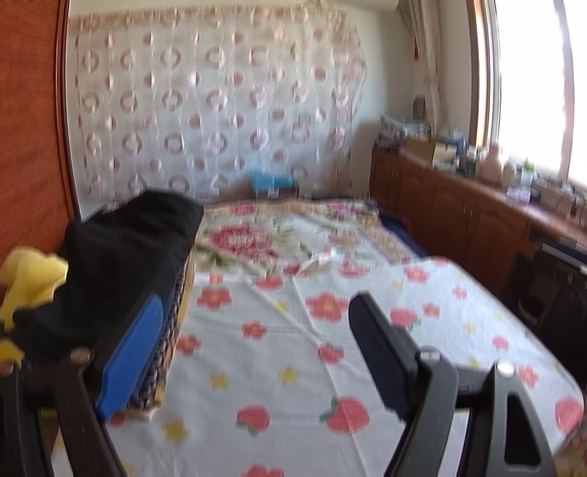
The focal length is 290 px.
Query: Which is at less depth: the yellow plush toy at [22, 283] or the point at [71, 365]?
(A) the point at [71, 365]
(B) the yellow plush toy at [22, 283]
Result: A
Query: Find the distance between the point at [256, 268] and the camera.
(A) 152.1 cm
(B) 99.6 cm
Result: B
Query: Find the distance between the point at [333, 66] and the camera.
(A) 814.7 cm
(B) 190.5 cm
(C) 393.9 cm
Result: B
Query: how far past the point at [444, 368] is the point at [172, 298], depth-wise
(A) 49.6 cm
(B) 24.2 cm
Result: B
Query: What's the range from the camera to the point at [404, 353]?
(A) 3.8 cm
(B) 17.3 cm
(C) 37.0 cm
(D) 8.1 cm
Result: D
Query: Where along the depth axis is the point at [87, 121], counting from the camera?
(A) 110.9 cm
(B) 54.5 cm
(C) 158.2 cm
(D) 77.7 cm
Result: C
